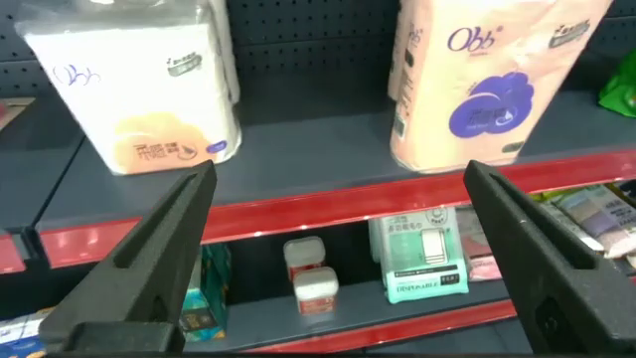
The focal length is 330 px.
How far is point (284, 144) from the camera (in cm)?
41.6
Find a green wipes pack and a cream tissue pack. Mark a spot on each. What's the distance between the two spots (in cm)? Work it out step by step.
Green wipes pack: at (422, 263), depth ≈ 68.5 cm
Cream tissue pack: at (126, 51), depth ≈ 29.2 cm
Difference across the image ≈ 48.5 cm
Depth difference = 68.5 − 29.2 = 39.3 cm
Total distance = √(difference across the image² + depth difference²) = √(48.5² + 39.3²) = 62.4 cm
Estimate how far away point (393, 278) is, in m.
0.673
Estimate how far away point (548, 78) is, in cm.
30.8
